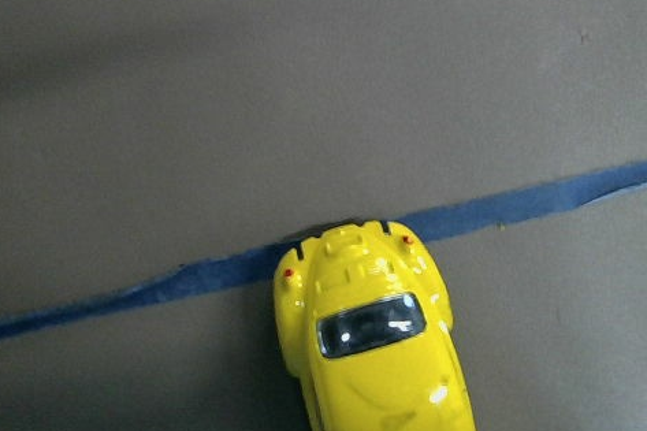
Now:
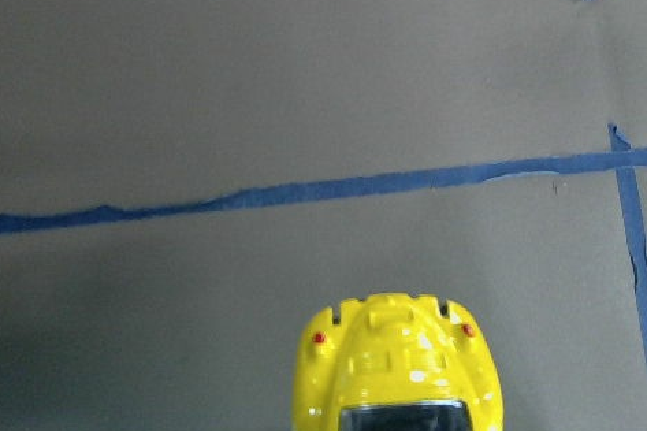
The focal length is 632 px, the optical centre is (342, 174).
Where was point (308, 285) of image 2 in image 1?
hidden
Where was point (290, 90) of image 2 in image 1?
[248, 86]
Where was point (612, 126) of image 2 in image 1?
out of view
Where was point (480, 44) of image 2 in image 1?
out of view
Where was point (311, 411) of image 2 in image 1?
moved
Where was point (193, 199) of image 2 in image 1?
[106, 290]
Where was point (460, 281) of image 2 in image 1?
[552, 366]
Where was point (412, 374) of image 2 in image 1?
moved
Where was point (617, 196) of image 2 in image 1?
out of view
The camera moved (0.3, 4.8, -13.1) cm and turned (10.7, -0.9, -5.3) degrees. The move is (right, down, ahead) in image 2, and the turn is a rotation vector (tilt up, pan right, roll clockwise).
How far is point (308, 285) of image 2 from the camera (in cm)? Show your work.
Same point in image 1: hidden, so can't triangulate
Depth by eye ≈ 30.4 cm
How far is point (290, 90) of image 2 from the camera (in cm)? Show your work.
Same point in image 1: (248, 86)
Lens distortion: small
Without the rotation = (248, 86) rotated by (-10.7, 0.9, 5.3) degrees = (262, 197)
Shift in y = 197 - 90 = 107 px
Pixels from centre = 197 - 174 = 23 px
Depth = (focal length × move down - pixels from centre × move ahead) / shift = (632 × 4.8 - 23 × (-13.1)) / 107 = (3033.6 - (-301.3)) / 107 = 3334.9 / 107 = 31.2 cm
